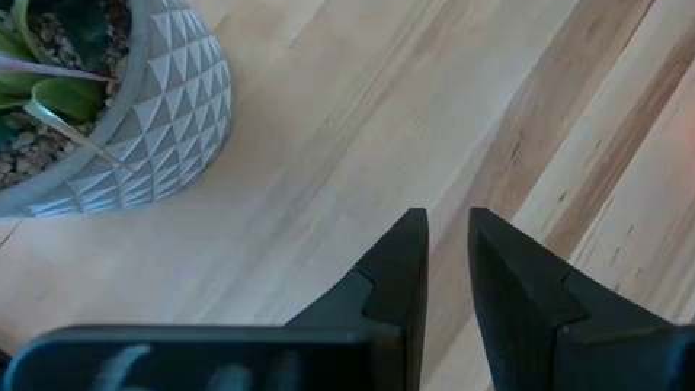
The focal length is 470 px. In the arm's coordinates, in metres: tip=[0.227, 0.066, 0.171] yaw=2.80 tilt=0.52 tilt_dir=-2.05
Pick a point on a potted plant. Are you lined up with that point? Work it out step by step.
Potted plant: pixel (87, 80)
Going straight down, the gripper lands at: (403, 229)
Error right in the image ≈ -0.117 m
Error up in the image ≈ 0.053 m
Image right, in the arm's axes = (cos(yaw), sin(yaw)) = (cos(2.80), sin(2.80)) = (-0.942, 0.335)
Image up, in the arm's axes = (-sin(yaw), cos(yaw)) = (-0.335, -0.942)
Move = error right × image right + error up × image up = -0.117 × (-0.942, 0.335) + 0.053 × (-0.335, -0.942) = (0.092, -0.089) m
Goal = tip + move = (0.227, 0.066) + (0.092, -0.089) = (0.319, -0.023) m
Length of the move = √(0.092² + (-0.089)²) = 0.128 m
Lined up (within 0.02 m)? 0.128 ≥ 0.02, so no
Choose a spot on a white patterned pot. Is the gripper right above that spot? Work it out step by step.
White patterned pot: pixel (162, 128)
Going straight down, the gripper lands at: (403, 229)
Error right in the image ≈ -0.106 m
Error up in the image ≈ 0.042 m
Image right, in the arm's axes = (cos(yaw), sin(yaw)) = (cos(2.80), sin(2.80)) = (-0.942, 0.335)
Image up, in the arm's axes = (-sin(yaw), cos(yaw)) = (-0.335, -0.942)
Move = error right × image right + error up × image up = -0.106 × (-0.942, 0.335) + 0.042 × (-0.335, -0.942) = (0.086, -0.075) m
Goal = tip + move = (0.227, 0.066) + (0.086, -0.075) = (0.313, -0.009) m
Length of the move = √(0.086² + (-0.075)²) = 0.114 m
Lined up (within 0.02 m)? 0.114 ≥ 0.02, so no
